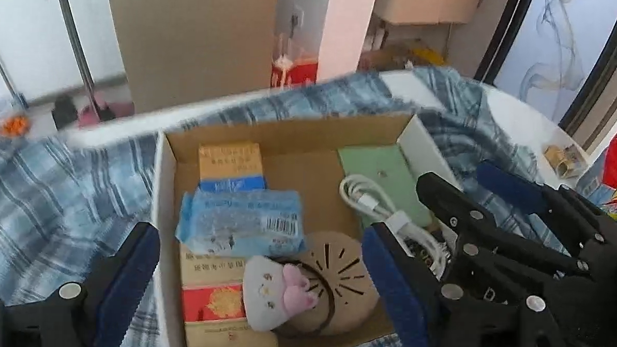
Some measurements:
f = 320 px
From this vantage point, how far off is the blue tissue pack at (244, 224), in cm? 19.6 cm
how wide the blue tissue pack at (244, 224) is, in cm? 4.5 cm
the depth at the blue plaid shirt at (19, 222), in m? 0.205 m
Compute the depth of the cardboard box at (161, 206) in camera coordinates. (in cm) 21.6 cm
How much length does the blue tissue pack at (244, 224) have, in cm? 8.1 cm
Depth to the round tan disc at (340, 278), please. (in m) 0.209 m
